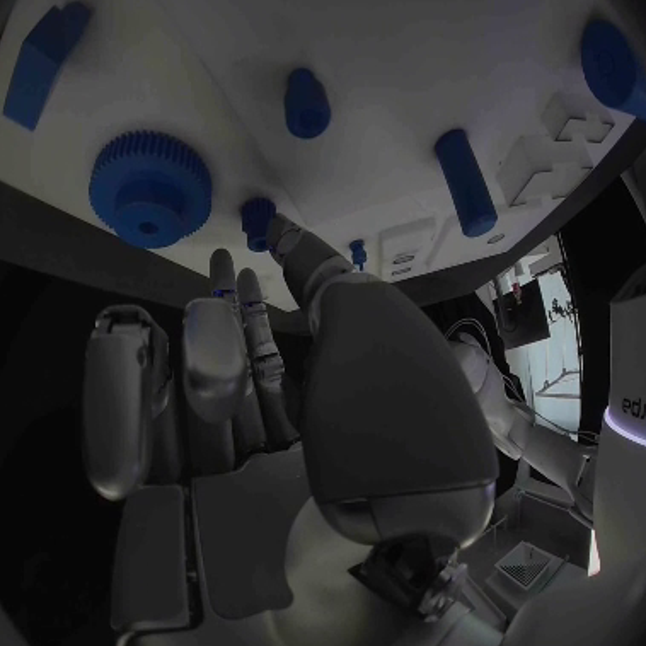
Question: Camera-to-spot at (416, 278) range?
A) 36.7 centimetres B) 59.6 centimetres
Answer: A) 36.7 centimetres

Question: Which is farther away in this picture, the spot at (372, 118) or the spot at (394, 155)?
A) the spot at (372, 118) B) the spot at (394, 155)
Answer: B) the spot at (394, 155)

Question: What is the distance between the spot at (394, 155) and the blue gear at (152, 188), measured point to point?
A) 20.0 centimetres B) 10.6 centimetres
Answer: B) 10.6 centimetres

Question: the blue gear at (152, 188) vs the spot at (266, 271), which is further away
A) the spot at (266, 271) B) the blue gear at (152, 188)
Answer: A) the spot at (266, 271)

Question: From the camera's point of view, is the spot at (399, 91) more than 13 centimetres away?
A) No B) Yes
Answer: A) No

